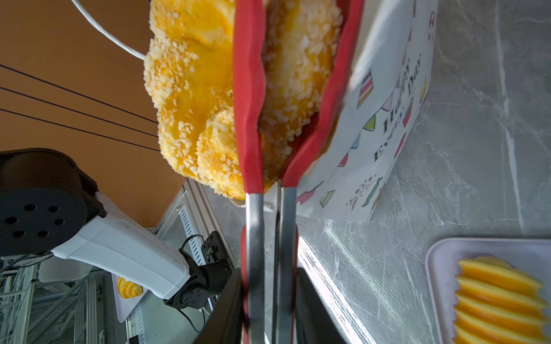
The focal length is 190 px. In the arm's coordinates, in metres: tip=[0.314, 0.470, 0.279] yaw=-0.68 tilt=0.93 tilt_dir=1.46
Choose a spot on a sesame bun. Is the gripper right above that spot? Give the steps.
Sesame bun: pixel (184, 89)
Going straight down, the gripper lands at: (370, 244)
Gap right in the picture ≈ -0.020 m
Gap up in the picture ≈ 0.083 m
Picture right, in the arm's axes = (cos(yaw), sin(yaw)) = (cos(-0.68), sin(-0.68)) = (0.778, -0.629)
Picture up, in the arm's axes = (-sin(yaw), cos(yaw)) = (0.629, 0.778)
Move = gap right · picture right + gap up · picture up = -0.020 · (0.778, -0.629) + 0.083 · (0.629, 0.778) = (0.037, 0.077) m
Target = tip + move = (0.314, 0.470) + (0.037, 0.077) = (0.351, 0.547) m
Length of the move = √(0.037² + 0.077²) = 0.085 m
Lined up (within 0.02 m)? 0.085 ≥ 0.02, so no
